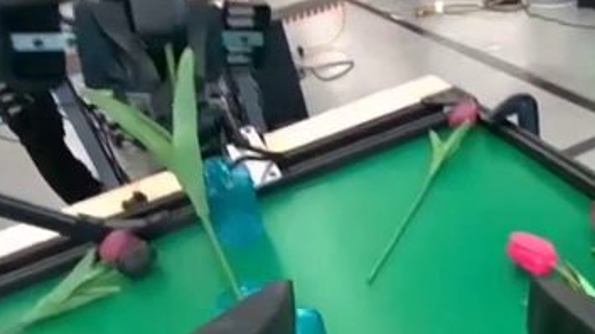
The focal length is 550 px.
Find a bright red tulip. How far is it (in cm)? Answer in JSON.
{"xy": [533, 253], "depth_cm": 49.0}
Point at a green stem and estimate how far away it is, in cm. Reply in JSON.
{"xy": [432, 172], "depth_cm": 66.8}
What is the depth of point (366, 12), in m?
4.33
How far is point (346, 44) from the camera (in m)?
3.79
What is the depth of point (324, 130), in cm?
82.7
